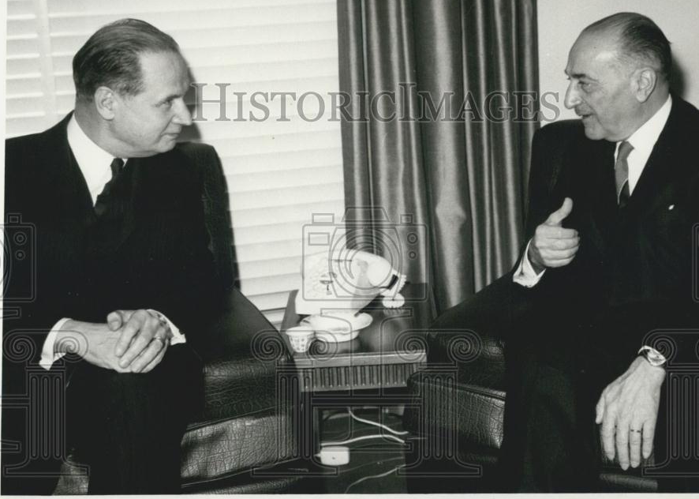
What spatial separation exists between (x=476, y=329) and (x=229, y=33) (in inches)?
39.1

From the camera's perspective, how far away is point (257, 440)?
1606mm

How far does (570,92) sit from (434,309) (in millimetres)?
661

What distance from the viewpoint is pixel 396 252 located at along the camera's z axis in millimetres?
1844

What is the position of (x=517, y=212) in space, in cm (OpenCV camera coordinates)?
(46, -10, 189)

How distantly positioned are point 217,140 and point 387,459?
0.94 metres

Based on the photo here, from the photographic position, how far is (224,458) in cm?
159

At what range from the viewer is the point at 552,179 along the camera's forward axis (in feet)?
5.89

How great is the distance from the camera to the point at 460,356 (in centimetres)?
171

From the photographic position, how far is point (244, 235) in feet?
6.33

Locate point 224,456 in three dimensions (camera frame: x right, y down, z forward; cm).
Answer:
(-28, 47, 159)

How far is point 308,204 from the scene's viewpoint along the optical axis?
189cm

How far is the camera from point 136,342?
159cm

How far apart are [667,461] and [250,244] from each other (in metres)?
1.18

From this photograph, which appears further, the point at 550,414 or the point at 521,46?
the point at 521,46

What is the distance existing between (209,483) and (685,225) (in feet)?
4.16

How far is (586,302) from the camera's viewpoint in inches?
66.2

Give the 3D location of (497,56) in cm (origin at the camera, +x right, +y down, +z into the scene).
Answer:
(39, -51, 183)

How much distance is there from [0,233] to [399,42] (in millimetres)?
1099

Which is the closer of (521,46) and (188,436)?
(188,436)
